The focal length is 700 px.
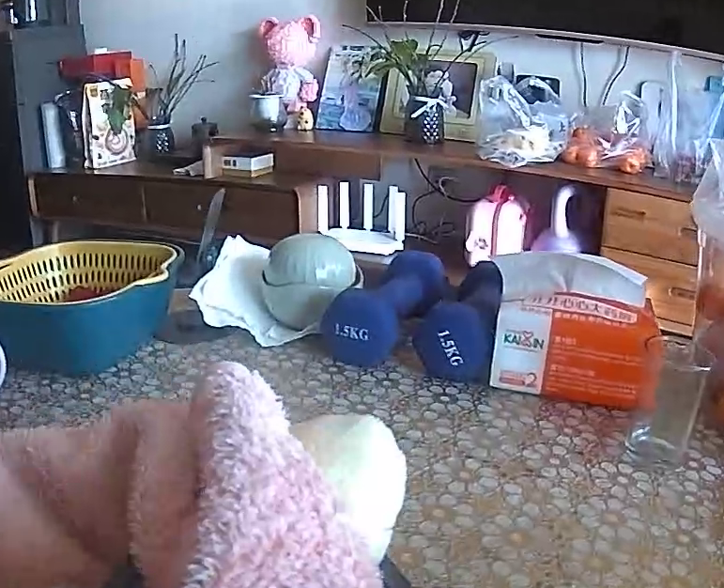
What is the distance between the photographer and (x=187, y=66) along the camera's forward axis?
93.89 inches

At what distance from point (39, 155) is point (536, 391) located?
240.7 cm

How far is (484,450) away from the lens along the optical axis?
46.2 centimetres

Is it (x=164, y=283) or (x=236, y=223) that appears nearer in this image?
(x=164, y=283)

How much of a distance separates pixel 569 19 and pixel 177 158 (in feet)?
4.431

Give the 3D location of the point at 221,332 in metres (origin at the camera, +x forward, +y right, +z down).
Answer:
(0.634, -0.129, 0.034)

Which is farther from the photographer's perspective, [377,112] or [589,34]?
[377,112]

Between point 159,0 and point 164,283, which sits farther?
point 159,0

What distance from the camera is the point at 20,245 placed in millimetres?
2521

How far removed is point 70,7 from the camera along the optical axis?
2.468 metres

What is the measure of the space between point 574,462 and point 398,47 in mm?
1728

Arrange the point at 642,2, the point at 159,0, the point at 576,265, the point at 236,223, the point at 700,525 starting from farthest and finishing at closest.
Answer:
the point at 159,0
the point at 236,223
the point at 642,2
the point at 576,265
the point at 700,525

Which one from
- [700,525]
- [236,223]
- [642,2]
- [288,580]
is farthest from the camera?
[236,223]

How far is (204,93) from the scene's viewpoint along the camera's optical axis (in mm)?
2372

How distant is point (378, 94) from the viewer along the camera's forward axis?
6.848ft

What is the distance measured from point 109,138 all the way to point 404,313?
2039 millimetres

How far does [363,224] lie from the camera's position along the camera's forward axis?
6.893 ft

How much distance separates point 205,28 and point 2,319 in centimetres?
206.1

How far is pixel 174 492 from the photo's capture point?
112 millimetres

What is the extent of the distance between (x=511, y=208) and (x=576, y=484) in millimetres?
1419

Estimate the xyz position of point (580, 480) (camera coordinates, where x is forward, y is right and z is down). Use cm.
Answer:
(43.3, 14.6, 11.7)

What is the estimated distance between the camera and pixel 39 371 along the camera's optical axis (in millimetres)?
543

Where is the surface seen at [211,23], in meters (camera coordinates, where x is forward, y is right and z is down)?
(2.291, -0.492, -0.959)
